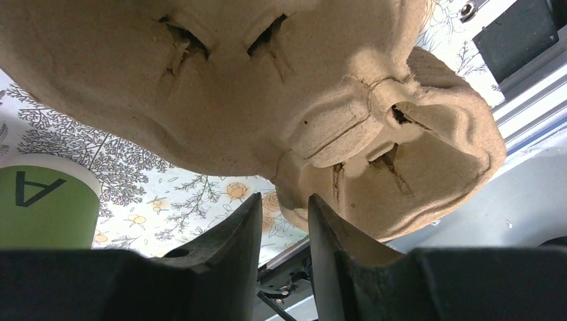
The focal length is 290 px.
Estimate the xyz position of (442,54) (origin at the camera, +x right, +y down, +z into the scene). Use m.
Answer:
(0.100, -0.070, 0.184)

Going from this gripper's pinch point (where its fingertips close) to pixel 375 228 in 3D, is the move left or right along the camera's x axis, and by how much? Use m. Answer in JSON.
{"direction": "right", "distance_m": 0.056}

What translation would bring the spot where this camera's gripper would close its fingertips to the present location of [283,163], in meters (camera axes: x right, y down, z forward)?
(0.000, -0.018, -0.027)

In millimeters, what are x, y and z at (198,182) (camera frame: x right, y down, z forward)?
(-71, 15, 233)

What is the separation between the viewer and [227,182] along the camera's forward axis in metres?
0.24

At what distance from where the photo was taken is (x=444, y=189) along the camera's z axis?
0.519ft

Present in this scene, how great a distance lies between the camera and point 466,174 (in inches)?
5.85

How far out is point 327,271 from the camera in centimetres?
7.0

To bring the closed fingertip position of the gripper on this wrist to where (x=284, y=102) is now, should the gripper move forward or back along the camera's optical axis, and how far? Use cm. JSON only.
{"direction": "back", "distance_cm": 4.1}

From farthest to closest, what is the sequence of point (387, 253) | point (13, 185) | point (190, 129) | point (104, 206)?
1. point (104, 206)
2. point (13, 185)
3. point (190, 129)
4. point (387, 253)

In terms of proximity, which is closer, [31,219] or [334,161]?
[334,161]

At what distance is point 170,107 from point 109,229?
0.693 feet

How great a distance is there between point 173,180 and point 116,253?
206mm

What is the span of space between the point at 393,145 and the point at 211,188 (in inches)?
5.76

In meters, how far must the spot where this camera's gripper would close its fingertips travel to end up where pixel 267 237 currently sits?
0.17

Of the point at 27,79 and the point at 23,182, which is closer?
the point at 27,79

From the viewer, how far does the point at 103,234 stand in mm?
262

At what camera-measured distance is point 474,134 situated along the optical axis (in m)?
0.12

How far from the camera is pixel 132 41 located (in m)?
0.09

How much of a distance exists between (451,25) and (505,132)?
0.418 ft

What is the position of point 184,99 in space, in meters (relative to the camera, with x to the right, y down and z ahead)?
(-0.038, -0.024, 0.106)

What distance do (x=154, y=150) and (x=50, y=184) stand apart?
0.393 feet

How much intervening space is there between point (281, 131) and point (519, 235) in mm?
457

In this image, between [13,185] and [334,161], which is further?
[13,185]

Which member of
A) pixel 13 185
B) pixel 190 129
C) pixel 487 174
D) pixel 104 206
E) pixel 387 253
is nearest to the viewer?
pixel 387 253

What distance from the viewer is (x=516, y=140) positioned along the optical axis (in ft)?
0.84

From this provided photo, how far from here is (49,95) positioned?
3.26 inches
